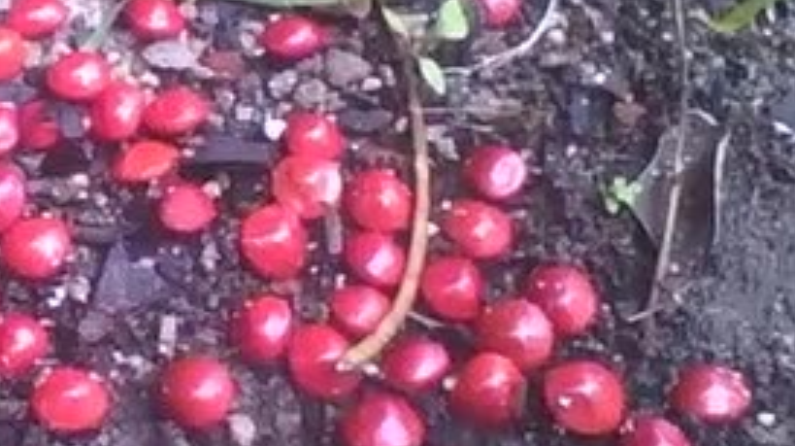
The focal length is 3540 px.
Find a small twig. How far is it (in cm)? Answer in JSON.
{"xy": [414, 240], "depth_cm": 37.8}
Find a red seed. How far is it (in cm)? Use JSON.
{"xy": [583, 397], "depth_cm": 36.3}
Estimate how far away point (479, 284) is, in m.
0.376
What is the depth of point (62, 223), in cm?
38.3
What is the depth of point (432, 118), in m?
0.392
